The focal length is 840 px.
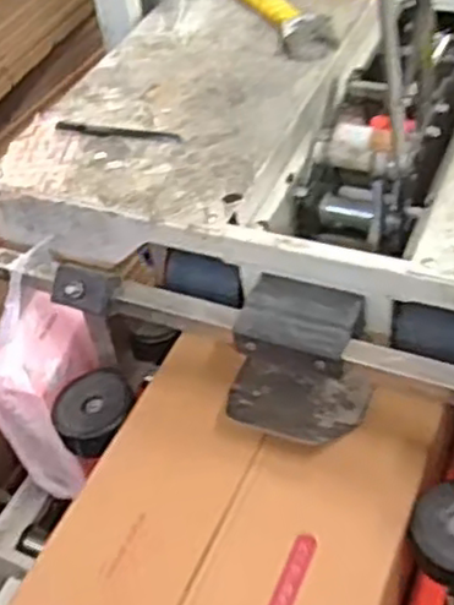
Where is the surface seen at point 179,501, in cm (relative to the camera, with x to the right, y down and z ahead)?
(-3.8, 15.7, 68.8)

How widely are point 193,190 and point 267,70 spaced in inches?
8.29

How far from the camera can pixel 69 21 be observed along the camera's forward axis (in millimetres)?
1097

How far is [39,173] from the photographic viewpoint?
2.607 feet

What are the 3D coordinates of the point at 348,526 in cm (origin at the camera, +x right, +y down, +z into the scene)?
(9.3, 16.9, 65.5)

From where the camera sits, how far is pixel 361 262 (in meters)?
0.671

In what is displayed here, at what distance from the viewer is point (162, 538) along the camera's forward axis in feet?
2.192

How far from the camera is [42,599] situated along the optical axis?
2.142 feet

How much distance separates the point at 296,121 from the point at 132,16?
1.027 ft

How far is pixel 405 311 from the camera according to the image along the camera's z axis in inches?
27.55

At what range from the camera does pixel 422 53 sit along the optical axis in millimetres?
713

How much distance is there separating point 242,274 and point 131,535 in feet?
0.758

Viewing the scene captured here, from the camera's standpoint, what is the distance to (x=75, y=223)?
31.10 inches

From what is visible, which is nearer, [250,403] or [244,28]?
[250,403]

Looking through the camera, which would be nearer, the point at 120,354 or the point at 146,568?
the point at 146,568

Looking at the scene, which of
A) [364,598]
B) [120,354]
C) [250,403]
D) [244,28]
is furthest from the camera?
[244,28]

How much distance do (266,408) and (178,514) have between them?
11.5 cm

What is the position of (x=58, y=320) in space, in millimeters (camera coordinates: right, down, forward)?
(-162, 16, 818)

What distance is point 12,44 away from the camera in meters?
1.030

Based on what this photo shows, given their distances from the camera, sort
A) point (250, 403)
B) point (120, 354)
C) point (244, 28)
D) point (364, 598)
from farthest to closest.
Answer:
point (244, 28)
point (120, 354)
point (250, 403)
point (364, 598)

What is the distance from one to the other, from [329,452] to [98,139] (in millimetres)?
381

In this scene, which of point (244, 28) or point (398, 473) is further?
point (244, 28)

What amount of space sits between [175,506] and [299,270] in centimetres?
21.4
